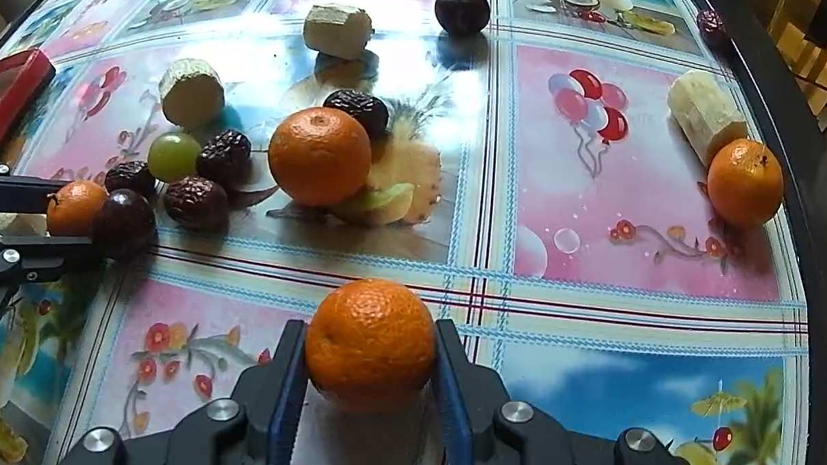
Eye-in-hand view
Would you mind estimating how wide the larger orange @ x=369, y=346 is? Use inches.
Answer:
1.3
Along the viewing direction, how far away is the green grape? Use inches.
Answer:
6.5
